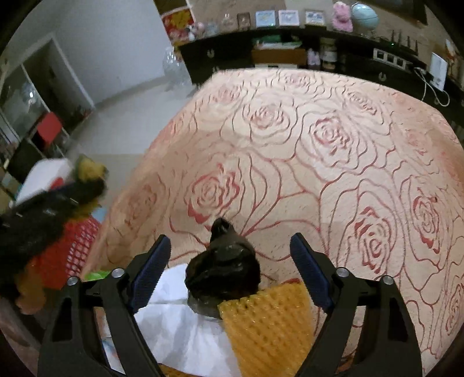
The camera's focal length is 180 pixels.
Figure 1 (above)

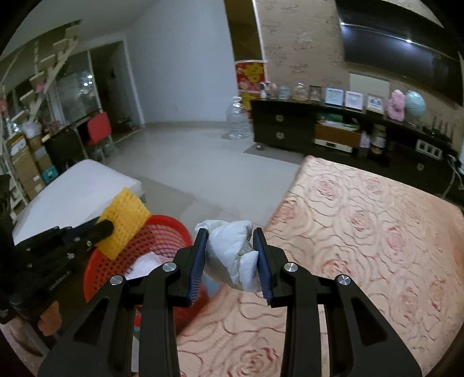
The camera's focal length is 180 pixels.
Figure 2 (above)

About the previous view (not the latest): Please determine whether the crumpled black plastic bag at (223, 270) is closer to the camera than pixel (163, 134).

Yes.

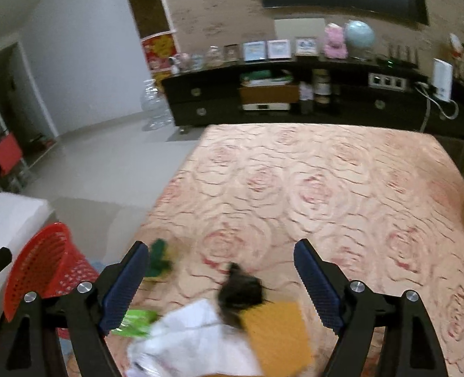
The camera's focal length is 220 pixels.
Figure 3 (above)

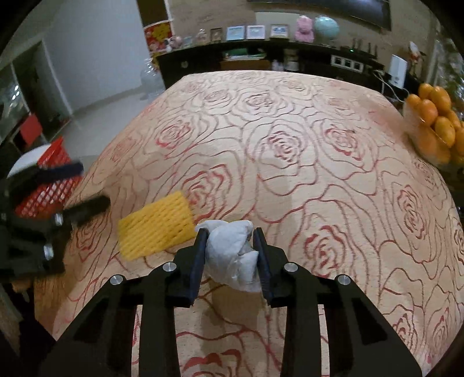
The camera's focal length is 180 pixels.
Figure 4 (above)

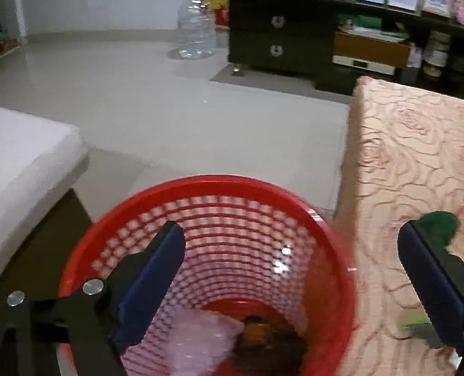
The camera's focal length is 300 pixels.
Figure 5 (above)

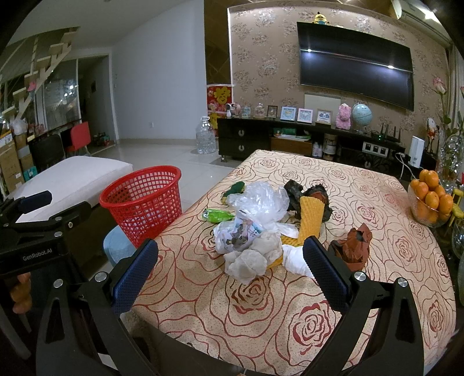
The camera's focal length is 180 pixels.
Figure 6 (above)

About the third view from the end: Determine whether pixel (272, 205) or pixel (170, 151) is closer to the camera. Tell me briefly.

It's pixel (272, 205).

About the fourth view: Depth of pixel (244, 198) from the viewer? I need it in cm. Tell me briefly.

Looks like 17.3 cm.

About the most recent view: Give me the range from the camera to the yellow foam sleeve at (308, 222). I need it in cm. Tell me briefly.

It's 25.5 cm away.

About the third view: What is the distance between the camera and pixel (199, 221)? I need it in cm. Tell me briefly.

About 32.4 cm.

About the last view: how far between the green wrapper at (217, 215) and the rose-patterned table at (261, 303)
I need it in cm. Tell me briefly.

Around 17.0 cm, point to point.

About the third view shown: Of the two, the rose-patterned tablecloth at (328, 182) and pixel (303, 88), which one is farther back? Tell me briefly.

Pixel (303, 88), by depth.

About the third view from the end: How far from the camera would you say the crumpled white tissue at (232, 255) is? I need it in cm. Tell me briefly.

Looks like 9.1 cm.

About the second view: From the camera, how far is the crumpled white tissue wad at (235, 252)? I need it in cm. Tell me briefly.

Roughly 9.3 cm.

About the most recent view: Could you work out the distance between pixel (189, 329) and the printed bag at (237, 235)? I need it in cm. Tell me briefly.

Straight line: 15.3 cm.

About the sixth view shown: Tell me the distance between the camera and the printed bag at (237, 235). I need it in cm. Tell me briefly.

Roughly 26.0 cm from the viewpoint.

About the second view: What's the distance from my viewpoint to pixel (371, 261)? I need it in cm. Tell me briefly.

Close to 21.8 cm.

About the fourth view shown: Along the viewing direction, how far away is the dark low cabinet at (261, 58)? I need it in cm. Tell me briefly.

99.4 cm or so.

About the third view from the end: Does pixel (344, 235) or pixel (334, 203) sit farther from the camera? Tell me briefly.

Pixel (334, 203).

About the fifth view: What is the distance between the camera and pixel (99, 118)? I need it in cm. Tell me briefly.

The camera is 126.7 cm from pixel (99, 118).

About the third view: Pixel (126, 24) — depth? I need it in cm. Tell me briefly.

Close to 134.8 cm.

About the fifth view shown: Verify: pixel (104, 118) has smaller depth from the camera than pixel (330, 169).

No.

